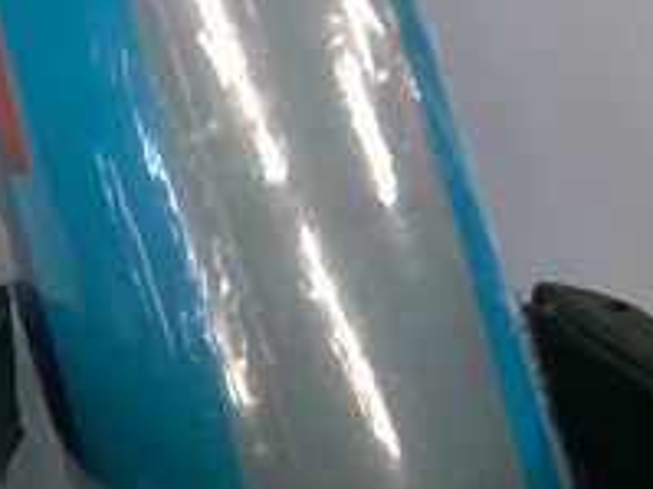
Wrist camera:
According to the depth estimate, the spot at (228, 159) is 6.0 centimeters from the camera.
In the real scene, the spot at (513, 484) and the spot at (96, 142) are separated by 4.8 centimeters, point to point.
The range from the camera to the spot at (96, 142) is 6.0 centimeters.
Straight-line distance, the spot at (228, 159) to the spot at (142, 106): 0.8 centimeters.
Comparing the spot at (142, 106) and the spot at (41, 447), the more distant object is the spot at (41, 447).
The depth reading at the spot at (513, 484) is 6.7 centimeters.
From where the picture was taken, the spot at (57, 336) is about 6.5 centimeters away.
